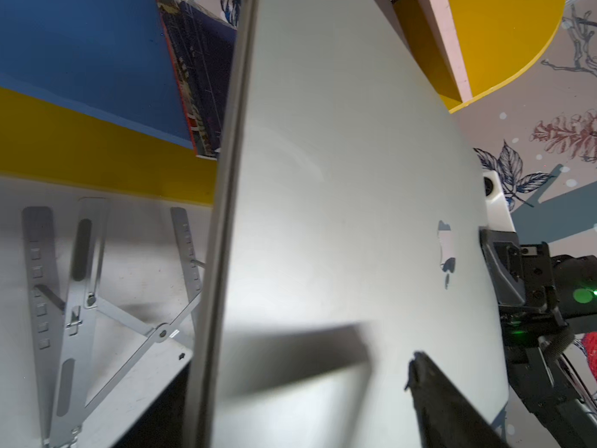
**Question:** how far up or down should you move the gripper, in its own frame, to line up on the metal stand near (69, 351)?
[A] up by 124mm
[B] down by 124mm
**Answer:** [B]

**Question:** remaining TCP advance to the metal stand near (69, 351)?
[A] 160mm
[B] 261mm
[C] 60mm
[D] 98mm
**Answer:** [D]

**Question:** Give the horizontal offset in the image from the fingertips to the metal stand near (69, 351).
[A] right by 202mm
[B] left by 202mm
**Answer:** [B]

